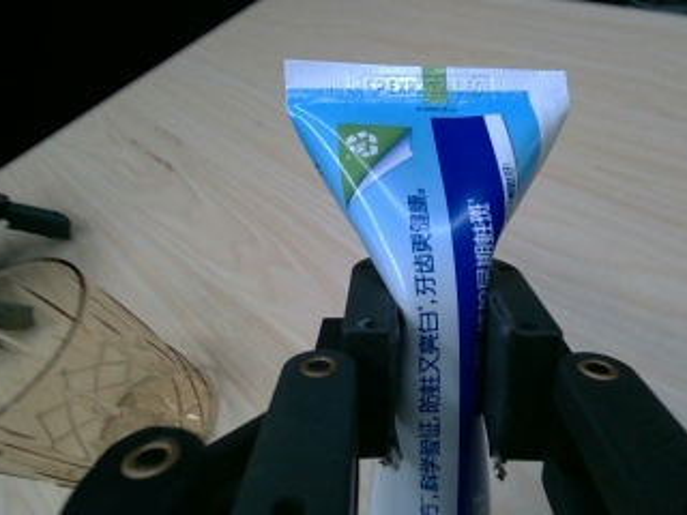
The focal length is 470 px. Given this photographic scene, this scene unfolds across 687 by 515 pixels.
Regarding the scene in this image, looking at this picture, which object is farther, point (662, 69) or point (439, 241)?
point (662, 69)

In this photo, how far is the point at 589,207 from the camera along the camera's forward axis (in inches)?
9.99

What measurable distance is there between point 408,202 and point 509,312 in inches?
1.00

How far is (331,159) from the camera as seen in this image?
0.084 meters

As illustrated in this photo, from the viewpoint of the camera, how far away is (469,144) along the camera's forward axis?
0.082 m

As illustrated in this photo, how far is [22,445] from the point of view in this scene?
181mm

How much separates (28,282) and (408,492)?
0.195 metres

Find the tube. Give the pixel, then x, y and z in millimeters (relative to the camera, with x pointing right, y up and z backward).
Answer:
(436, 215), at (16, 7, -80)

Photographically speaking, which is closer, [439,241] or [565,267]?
[439,241]

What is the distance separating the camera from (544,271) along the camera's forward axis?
240mm

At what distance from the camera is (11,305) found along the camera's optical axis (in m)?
0.215

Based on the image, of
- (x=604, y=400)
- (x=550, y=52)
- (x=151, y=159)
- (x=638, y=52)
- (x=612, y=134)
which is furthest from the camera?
(x=151, y=159)

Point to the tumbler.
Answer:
(48, 363)

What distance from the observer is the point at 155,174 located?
1.353 ft

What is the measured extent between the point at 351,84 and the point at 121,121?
0.474 m

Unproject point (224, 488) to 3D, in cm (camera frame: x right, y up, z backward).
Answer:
(-1.6, -3.1, -6.4)

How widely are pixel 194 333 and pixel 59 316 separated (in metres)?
0.085

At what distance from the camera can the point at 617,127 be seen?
282 mm

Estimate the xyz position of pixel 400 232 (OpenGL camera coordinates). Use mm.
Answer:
(10, 4, -81)
